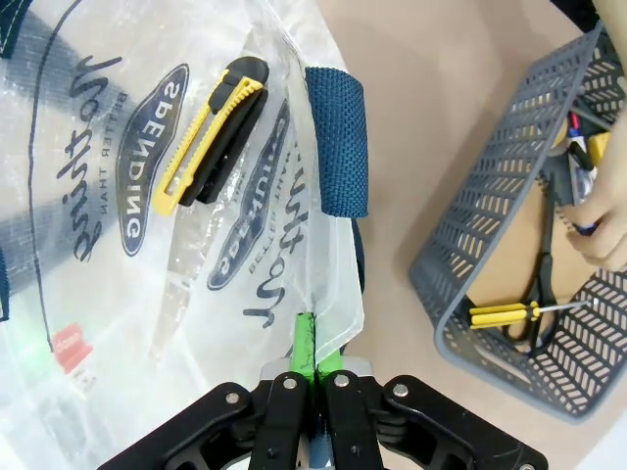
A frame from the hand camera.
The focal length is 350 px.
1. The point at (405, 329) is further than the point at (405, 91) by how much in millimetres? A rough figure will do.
47 mm.
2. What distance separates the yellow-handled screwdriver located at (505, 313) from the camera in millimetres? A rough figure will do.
288 mm.
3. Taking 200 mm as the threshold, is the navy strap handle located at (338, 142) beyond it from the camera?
No.
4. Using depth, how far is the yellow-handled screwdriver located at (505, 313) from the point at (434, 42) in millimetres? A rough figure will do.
253 mm.
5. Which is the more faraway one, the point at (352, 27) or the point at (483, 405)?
The point at (483, 405).
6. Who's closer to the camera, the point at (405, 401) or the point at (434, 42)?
The point at (405, 401).
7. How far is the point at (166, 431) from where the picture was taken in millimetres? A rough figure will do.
79 mm.
